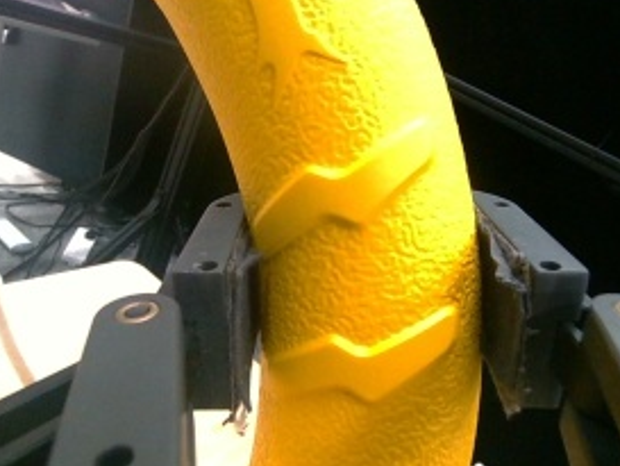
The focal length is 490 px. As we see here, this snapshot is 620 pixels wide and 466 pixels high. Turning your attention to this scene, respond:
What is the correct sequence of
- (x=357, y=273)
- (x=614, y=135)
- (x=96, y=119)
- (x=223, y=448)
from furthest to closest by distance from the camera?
(x=96, y=119) → (x=614, y=135) → (x=223, y=448) → (x=357, y=273)

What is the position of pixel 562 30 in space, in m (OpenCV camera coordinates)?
(0.518, -0.415, 0.991)

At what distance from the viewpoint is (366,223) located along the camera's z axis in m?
0.081

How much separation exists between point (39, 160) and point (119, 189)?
36.4cm

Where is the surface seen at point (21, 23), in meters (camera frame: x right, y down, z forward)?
(-0.572, -0.415, 0.990)

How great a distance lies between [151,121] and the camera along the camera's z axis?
1.604 m

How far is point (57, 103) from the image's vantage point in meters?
1.739

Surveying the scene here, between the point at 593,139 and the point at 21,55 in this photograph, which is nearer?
the point at 593,139

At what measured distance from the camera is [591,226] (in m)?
1.015

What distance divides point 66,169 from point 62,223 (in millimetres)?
199

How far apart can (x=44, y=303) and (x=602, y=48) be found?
106.5 centimetres

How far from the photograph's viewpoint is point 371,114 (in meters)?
0.080

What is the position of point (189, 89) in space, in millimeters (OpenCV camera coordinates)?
(-368, -439, 1523)

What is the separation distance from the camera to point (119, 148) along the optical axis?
1.697m

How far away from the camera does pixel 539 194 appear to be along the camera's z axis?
41.62 inches

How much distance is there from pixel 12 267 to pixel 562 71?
1587 mm

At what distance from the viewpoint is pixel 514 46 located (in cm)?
104.1

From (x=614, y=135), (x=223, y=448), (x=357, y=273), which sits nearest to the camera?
(x=357, y=273)

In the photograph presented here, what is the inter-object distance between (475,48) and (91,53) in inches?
48.23

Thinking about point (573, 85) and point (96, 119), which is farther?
point (96, 119)

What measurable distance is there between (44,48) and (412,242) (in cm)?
197.6

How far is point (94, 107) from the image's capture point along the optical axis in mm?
1676
